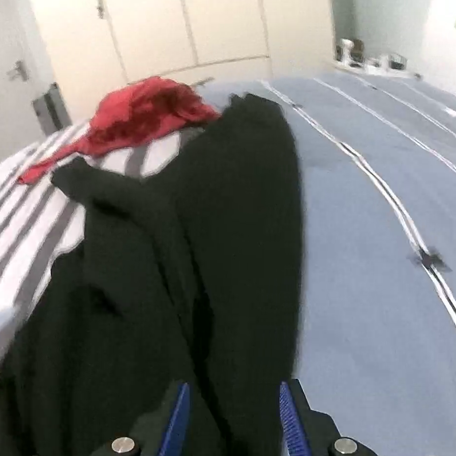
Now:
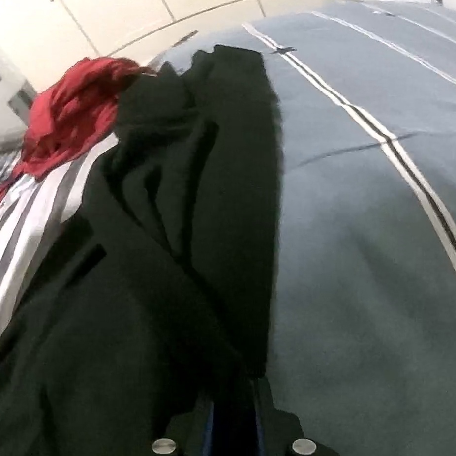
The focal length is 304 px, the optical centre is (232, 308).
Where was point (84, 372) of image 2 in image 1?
[197, 220]
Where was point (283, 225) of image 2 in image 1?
[305, 180]
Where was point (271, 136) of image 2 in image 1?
[294, 148]
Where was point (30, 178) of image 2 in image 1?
[83, 156]
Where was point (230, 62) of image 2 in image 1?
[259, 108]
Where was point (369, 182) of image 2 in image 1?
[347, 170]
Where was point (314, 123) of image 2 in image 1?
[318, 146]
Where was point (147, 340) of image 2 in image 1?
[243, 205]
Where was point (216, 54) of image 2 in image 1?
[247, 100]
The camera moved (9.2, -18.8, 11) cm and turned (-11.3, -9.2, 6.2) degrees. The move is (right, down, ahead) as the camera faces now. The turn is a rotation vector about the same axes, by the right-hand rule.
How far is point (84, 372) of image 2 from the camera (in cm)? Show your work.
Match in image 1: (197, 220)
Lens distortion: too large to triangulate
Depth by eye ≈ 17.4 cm
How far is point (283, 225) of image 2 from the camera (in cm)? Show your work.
Match in image 1: (305, 180)
Lens distortion: too large to triangulate
Depth by eye ≈ 19.0 cm
